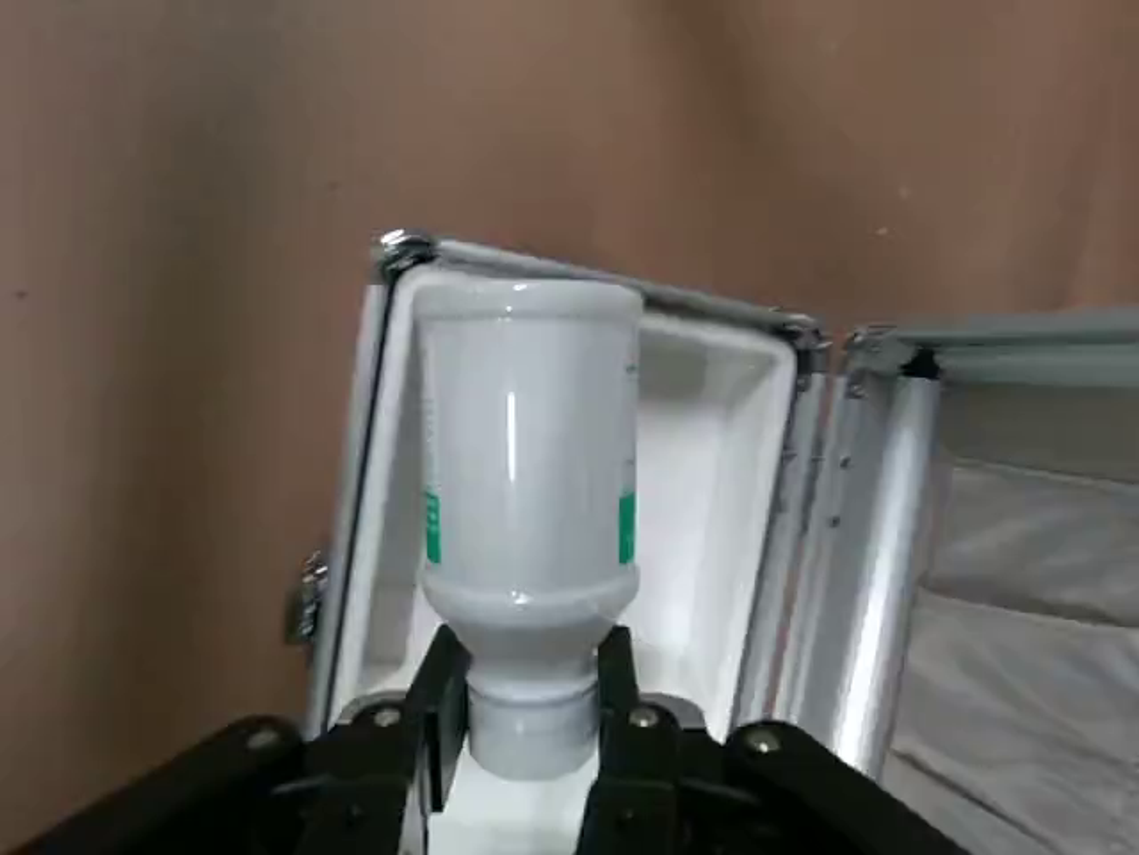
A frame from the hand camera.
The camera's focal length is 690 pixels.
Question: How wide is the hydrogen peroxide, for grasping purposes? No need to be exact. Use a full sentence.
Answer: To fit around the hydrogen peroxide, the fingers should spread 4 cm.

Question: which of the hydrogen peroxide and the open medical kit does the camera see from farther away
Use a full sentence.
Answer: Comparing the hydrogen peroxide with the open medical kit, the object at greater depth is the open medical kit.

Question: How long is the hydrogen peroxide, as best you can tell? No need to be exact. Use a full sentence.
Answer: The length of the hydrogen peroxide is about 10 cm.

